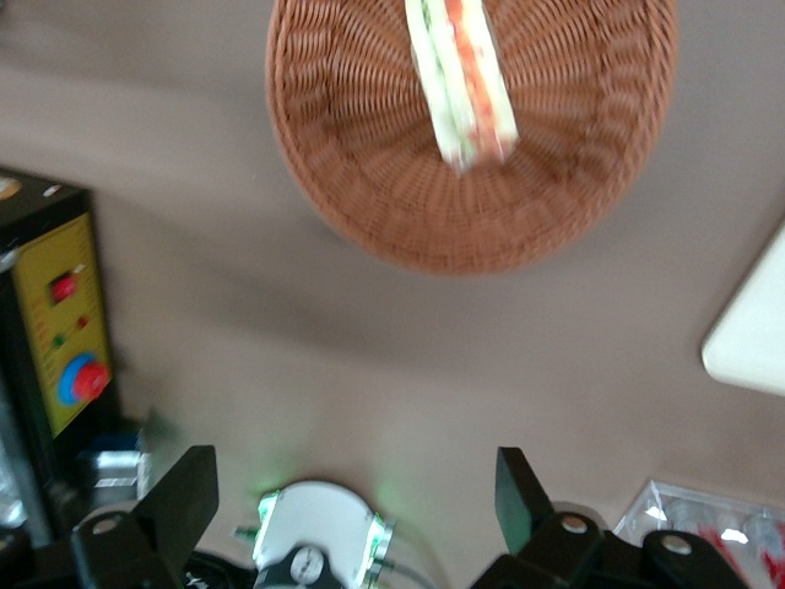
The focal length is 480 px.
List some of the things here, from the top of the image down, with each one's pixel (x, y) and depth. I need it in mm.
- wrapped sandwich: [455, 57]; 305 mm
- brown wicker basket: [589, 84]; 373 mm
- white rectangular board: [746, 347]; 481 mm
- black yellow control box: [58, 393]; 498 mm
- clear plastic container: [751, 538]; 599 mm

